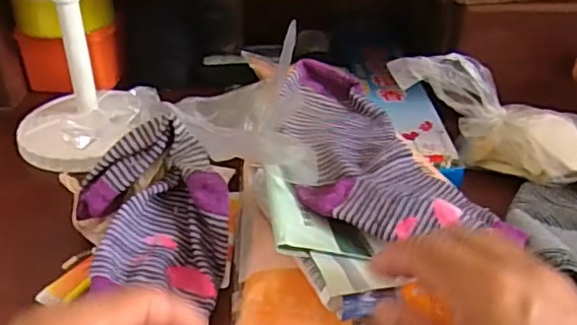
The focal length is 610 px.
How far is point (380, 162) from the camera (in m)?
0.40
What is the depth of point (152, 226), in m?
0.34
